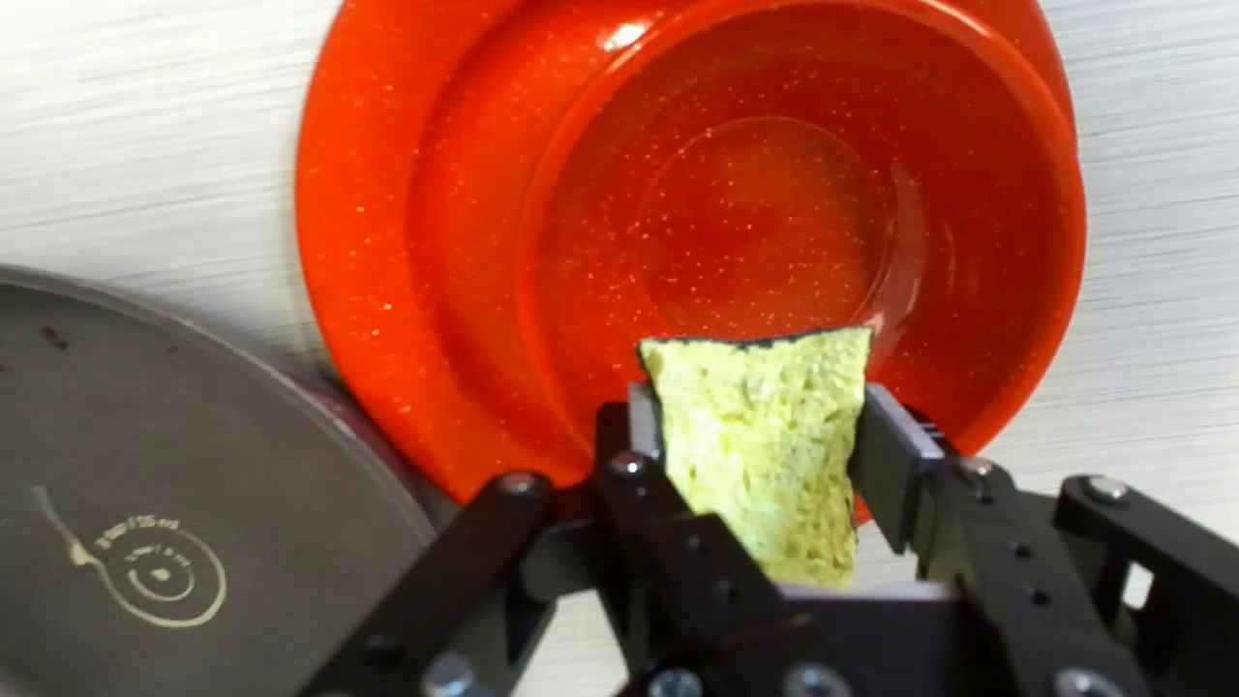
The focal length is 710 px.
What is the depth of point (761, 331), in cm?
26.6
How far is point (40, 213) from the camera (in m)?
0.266
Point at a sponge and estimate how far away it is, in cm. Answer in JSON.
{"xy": [759, 400], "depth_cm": 15.5}
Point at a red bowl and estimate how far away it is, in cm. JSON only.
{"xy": [604, 172], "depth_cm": 23.5}
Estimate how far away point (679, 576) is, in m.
0.093
